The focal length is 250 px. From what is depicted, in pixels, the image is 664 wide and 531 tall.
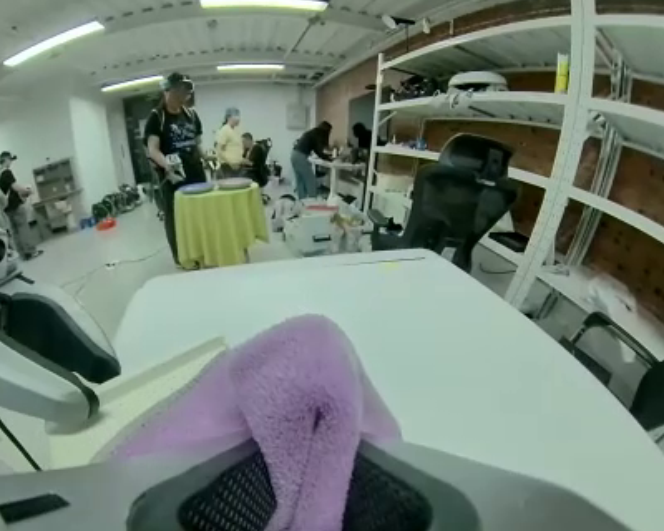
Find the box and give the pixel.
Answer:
(131, 394)

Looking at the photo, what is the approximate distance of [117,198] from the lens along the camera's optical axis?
3.80 meters

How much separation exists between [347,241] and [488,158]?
1621 millimetres

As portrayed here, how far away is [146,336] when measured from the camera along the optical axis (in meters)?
0.28

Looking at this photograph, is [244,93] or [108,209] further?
[244,93]

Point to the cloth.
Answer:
[302, 450]

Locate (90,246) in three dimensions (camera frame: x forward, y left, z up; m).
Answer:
(2.562, 3.252, 0.394)

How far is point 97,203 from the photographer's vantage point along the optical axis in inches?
135.29

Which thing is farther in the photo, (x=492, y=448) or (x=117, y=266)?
(x=117, y=266)

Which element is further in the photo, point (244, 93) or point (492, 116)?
point (244, 93)

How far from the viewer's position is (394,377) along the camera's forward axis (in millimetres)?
254

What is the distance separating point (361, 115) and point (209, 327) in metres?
3.73

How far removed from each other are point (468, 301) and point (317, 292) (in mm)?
257

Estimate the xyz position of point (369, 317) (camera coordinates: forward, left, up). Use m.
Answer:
(0.346, -0.053, -0.073)

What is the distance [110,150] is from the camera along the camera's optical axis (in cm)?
402.5

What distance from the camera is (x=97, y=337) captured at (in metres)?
0.12

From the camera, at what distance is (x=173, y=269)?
2.01 metres

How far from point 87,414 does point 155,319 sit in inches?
10.22

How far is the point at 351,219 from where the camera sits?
263.8 cm
